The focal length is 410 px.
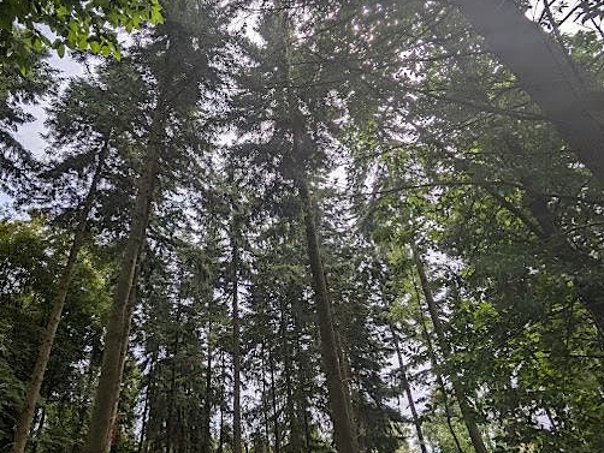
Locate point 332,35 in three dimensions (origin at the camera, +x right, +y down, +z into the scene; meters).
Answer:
(0.33, -2.27, 4.84)

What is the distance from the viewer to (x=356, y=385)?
53.2 feet

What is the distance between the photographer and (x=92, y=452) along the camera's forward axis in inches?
231

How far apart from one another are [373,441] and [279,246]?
8.37 m

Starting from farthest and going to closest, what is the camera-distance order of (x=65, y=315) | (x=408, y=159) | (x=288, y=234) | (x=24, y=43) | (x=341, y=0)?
(x=65, y=315) > (x=288, y=234) > (x=408, y=159) > (x=341, y=0) > (x=24, y=43)

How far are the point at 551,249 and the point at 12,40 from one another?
4278 millimetres

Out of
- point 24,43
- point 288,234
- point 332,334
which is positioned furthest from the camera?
point 288,234

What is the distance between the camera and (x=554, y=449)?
4.18m

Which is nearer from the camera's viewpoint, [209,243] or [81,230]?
[81,230]

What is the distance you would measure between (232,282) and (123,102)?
921 cm

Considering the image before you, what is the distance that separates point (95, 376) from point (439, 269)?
1116cm

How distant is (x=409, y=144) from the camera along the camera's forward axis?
4346 millimetres

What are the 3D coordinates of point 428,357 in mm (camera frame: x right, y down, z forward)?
(1514, 1611, 5406)

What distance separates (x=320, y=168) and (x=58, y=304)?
7.04 meters

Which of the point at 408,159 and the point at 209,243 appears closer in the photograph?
the point at 408,159

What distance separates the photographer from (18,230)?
39.4ft

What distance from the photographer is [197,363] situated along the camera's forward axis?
1516 centimetres

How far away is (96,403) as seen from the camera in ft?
21.0

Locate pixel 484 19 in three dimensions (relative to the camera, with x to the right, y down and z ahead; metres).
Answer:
(1.21, -1.41, 2.93)

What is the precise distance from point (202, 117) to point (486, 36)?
905 centimetres

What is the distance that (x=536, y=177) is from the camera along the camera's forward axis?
384 cm

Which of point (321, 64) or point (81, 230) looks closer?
point (321, 64)

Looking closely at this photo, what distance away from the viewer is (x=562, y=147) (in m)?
4.22
